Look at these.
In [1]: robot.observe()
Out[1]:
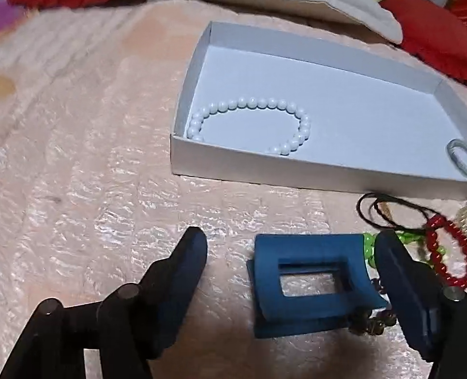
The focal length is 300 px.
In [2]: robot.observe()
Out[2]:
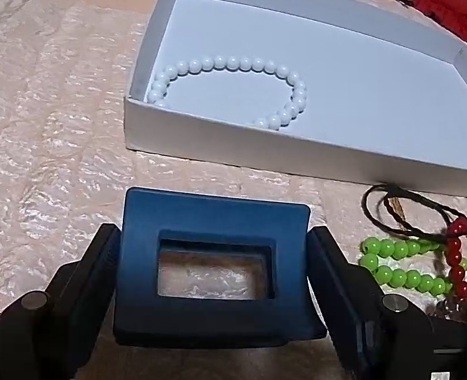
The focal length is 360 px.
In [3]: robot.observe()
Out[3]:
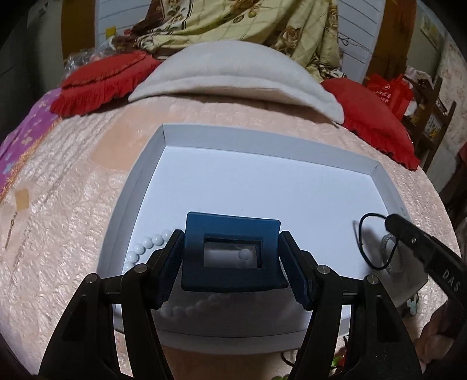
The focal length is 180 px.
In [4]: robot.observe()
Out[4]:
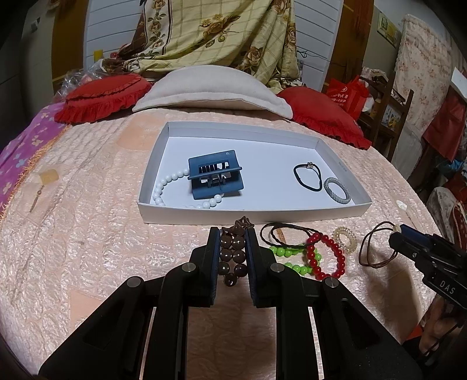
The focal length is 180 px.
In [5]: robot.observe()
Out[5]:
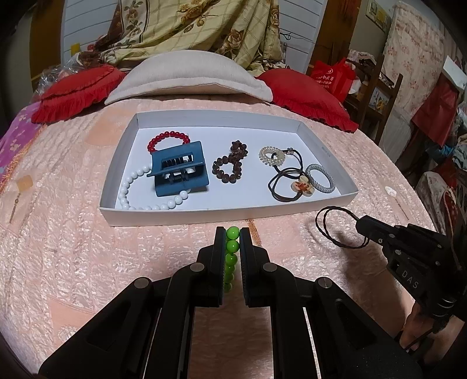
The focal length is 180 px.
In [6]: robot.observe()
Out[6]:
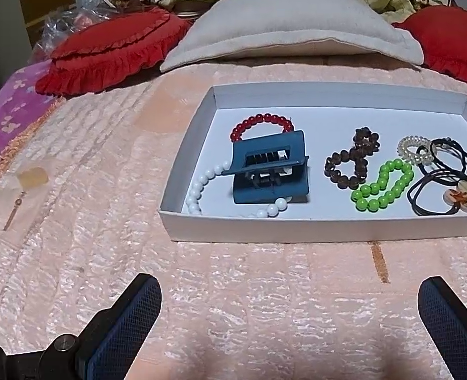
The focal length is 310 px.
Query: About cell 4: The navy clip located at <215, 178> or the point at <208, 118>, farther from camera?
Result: point at <208, 118>
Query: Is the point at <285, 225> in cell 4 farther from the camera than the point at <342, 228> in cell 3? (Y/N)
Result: Y.
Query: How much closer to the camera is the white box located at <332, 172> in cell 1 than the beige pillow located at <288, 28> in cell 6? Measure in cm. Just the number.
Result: 24.3
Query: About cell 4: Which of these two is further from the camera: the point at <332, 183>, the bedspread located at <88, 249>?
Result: point at <332, 183>
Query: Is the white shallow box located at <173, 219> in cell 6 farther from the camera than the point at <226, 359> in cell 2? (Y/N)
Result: Y.
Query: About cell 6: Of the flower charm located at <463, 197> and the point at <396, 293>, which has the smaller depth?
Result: point at <396, 293>
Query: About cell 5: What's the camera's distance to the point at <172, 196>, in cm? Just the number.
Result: 19.9
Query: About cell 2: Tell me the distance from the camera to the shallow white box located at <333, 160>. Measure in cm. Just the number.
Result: 18.2
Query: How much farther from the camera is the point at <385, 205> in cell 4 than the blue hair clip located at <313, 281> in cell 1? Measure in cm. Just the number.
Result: 12.1
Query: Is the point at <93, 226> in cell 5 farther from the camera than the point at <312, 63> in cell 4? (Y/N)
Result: N.
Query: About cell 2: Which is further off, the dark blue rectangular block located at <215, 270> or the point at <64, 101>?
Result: point at <64, 101>
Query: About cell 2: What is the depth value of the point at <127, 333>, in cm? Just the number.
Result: 9.4
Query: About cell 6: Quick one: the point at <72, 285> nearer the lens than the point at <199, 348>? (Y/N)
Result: N.
